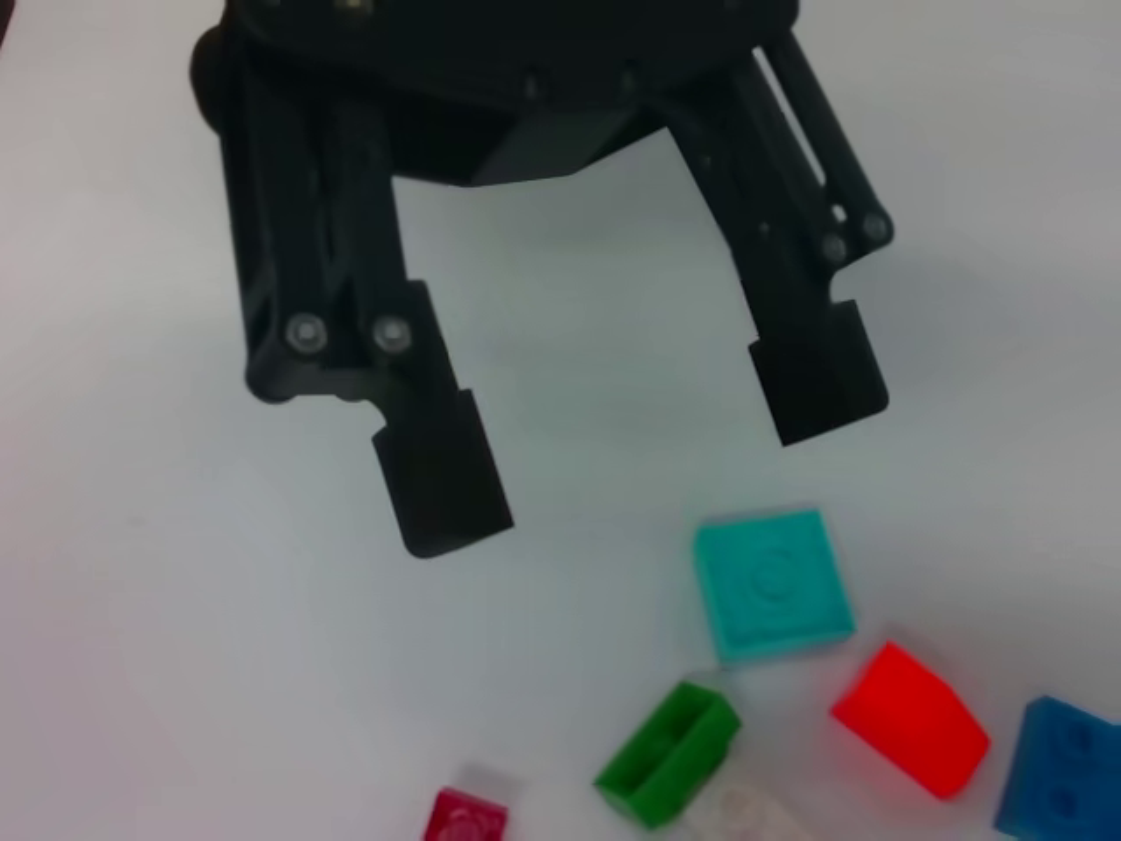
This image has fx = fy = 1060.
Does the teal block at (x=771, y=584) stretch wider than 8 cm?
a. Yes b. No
b. No
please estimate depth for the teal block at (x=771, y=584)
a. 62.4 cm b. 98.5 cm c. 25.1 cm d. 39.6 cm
c. 25.1 cm
